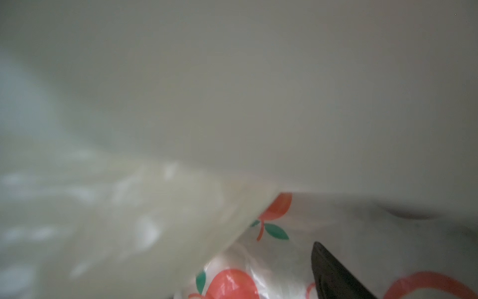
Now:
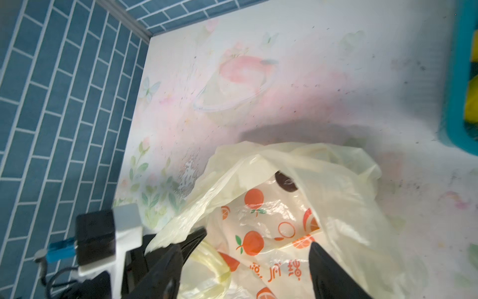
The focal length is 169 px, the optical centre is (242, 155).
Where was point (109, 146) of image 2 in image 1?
out of view
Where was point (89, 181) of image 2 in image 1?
out of view
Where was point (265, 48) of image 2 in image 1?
out of view
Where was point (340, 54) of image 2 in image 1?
out of view
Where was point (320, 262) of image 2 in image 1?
on the gripper
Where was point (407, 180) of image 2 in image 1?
out of view
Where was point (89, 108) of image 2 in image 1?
out of view
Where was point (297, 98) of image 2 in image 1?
out of view
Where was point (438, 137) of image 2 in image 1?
out of view
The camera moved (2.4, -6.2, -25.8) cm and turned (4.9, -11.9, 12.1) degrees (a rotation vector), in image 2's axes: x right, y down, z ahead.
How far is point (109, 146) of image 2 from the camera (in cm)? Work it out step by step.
Match in image 1: out of view, so can't triangulate
Estimated depth ~ 64.7 cm
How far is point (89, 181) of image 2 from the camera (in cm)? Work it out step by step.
Match in image 1: out of view, so can't triangulate
Estimated depth ~ 60.1 cm
